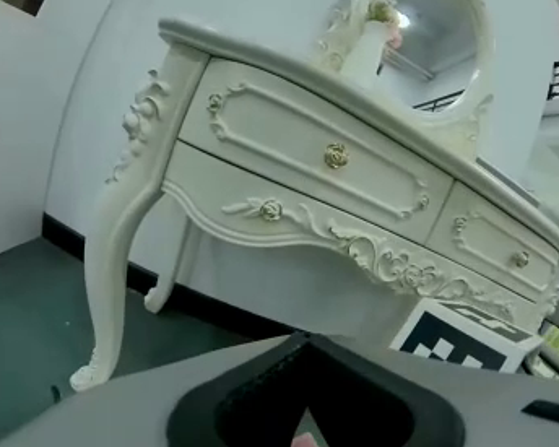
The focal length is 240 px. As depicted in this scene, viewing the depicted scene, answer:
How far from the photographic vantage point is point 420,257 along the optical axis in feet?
1.16

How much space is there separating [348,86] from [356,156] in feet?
0.29

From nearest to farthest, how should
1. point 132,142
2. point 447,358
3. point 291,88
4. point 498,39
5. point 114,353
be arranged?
point 447,358 → point 291,88 → point 132,142 → point 114,353 → point 498,39

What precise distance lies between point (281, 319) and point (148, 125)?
0.77m

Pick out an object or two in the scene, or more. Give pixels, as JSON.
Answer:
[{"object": "mirror", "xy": [429, 30]}]

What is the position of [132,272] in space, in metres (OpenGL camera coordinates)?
(-0.525, -0.176, -0.811)

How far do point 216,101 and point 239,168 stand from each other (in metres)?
0.09

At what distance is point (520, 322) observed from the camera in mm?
373

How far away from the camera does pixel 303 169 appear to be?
29.8cm

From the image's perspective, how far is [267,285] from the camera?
839 millimetres

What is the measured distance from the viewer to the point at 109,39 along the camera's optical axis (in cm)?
62.5

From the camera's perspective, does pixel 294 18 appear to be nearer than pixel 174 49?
No

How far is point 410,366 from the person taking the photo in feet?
0.25

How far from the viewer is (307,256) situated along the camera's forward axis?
31.96 inches

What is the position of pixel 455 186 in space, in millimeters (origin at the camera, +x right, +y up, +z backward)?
(277, 58, -327)

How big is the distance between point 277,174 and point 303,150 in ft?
0.14

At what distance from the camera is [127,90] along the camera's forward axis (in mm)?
674

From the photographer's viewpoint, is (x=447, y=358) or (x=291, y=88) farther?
(x=291, y=88)
